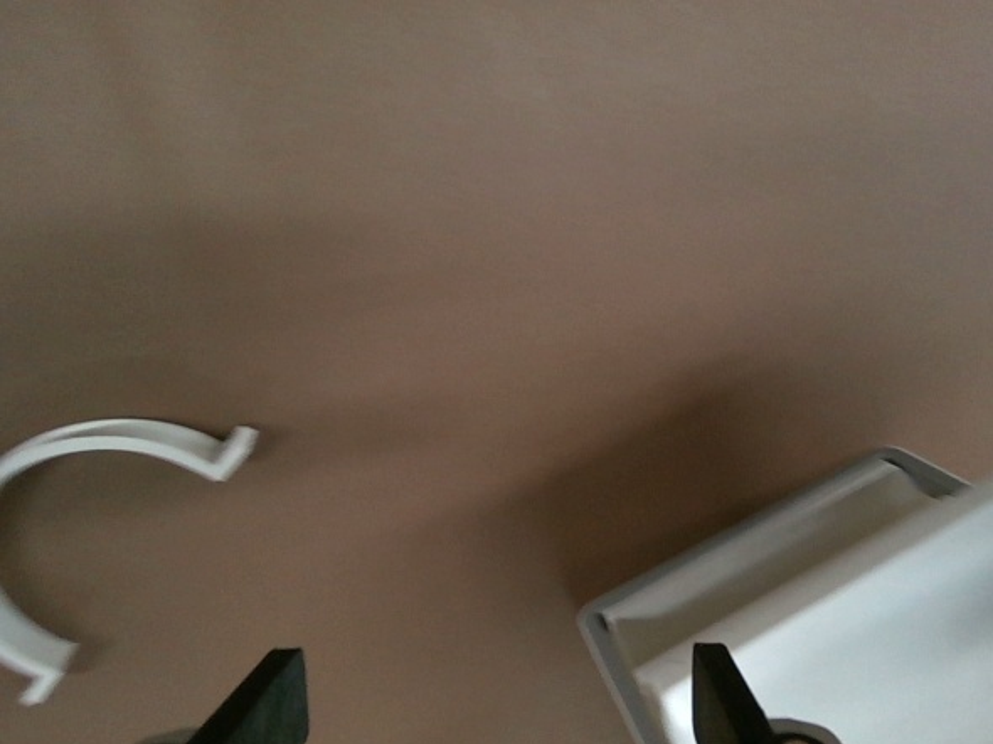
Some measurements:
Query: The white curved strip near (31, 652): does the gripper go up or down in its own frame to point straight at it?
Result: It's down.
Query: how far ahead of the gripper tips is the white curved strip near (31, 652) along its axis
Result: Estimated 18.6 cm.
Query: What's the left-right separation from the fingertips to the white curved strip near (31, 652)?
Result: Best guess: 27.3 cm to the left.
